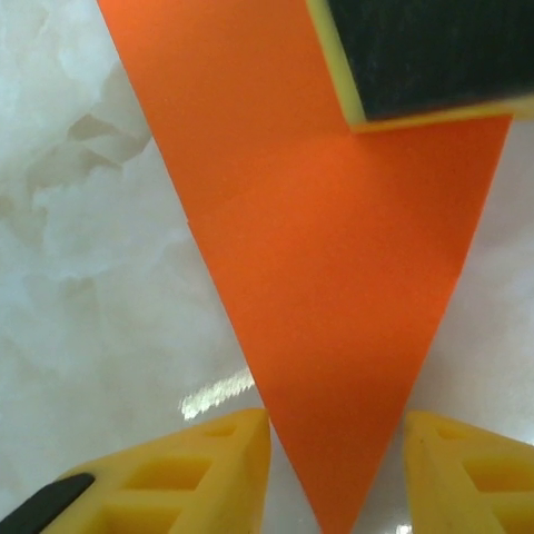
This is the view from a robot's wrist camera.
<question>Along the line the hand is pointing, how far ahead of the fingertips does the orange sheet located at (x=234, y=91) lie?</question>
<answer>Around 4.7 centimetres forward.</answer>
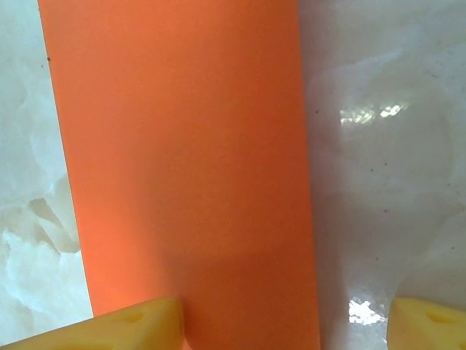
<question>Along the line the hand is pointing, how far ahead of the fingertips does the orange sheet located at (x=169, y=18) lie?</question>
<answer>Around 1.9 centimetres forward.</answer>
